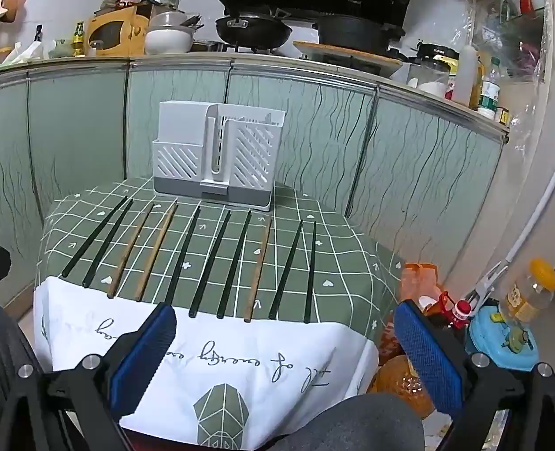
How far away from the viewer does point (112, 131) sit (mm)? Roughly is fine. 869 mm
Depth of point (135, 68) from the viewer (mm)? Roughly is fine. 802 mm
For my depth test, please say which of point (377, 294) and point (329, 103) is the farther object. Point (329, 103)
Estimate how far from the lens point (111, 237) is. Report lengths in mm. Roughly is fine. 361 mm
What's the depth of point (160, 397) in this frame (mm)? Roughly is fine. 182 mm
Using depth, how far is point (135, 68) from point (292, 198) (mm)? Roughly is fine. 813 mm
